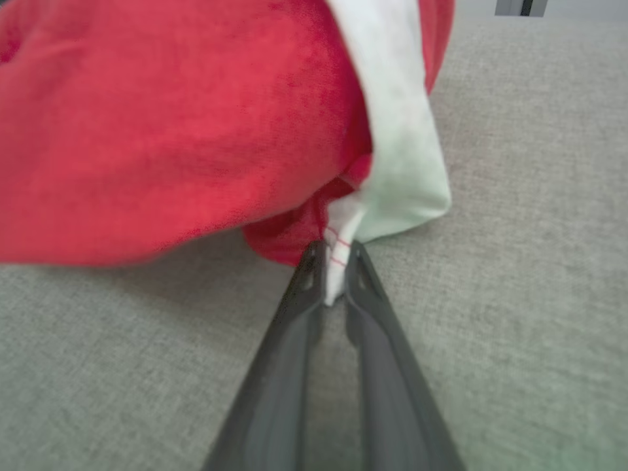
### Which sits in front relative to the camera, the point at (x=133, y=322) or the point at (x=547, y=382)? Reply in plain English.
The point at (x=547, y=382) is nearer the lens.

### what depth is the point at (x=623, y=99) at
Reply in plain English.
About 0.116 m.

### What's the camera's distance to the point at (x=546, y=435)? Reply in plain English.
Roughly 0.061 m.

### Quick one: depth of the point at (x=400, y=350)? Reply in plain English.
Somewhere near 0.064 m.

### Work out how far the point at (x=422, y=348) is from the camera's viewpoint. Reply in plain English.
Looks like 0.077 m.

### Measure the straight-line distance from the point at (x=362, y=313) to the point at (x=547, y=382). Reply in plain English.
~0.044 m

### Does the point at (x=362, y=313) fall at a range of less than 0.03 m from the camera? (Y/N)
N

